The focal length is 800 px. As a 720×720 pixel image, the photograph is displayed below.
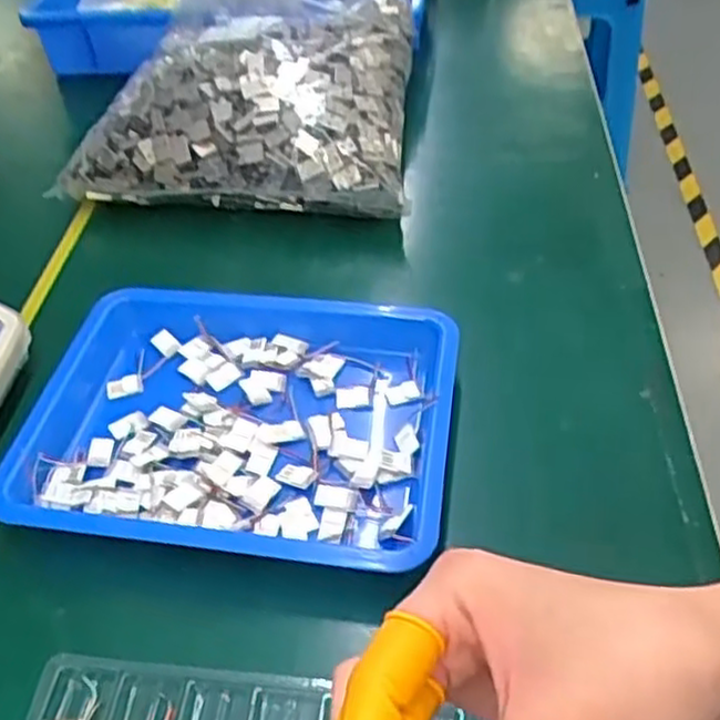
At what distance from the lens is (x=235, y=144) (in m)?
0.546

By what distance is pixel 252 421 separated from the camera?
0.428 meters

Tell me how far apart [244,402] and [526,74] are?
45.6 cm

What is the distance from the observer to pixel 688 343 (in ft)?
5.164

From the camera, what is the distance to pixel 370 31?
62.1 centimetres

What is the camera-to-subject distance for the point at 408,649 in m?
0.216

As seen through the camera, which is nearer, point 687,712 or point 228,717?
point 687,712

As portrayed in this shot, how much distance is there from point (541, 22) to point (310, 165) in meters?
0.405

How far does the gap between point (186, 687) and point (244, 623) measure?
35 mm

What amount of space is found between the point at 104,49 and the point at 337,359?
439 millimetres

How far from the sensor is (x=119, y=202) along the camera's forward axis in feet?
1.900

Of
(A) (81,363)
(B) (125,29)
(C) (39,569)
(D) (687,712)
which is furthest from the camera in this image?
(B) (125,29)

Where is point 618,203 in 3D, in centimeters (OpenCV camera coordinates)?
(17.8, -10.8, 56.6)

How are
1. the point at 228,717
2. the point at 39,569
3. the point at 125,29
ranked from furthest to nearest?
the point at 125,29, the point at 39,569, the point at 228,717

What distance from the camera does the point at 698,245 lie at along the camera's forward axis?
5.906ft

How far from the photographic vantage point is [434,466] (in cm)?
38.6

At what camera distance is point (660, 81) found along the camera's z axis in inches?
84.32

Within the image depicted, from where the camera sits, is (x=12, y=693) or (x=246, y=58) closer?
(x=12, y=693)

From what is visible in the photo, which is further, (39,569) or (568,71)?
(568,71)

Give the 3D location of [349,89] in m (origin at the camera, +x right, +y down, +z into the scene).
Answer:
(-0.008, -0.187, 0.560)

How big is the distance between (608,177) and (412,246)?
15.6cm

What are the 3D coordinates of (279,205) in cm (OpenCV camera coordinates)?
(-5.7, -10.8, 56.5)

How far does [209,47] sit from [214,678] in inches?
17.47
